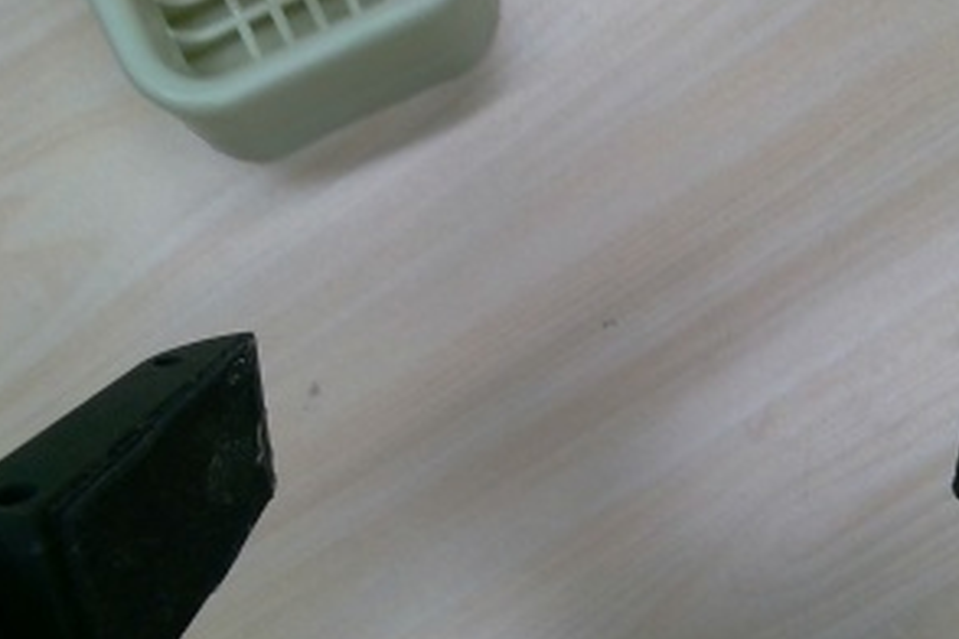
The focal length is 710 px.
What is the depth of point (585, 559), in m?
0.181
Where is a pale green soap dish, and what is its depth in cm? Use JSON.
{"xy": [399, 24], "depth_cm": 15.1}
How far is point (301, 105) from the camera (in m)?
0.161
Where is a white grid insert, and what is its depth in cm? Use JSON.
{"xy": [239, 14], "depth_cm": 16.7}
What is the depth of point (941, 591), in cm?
18.1
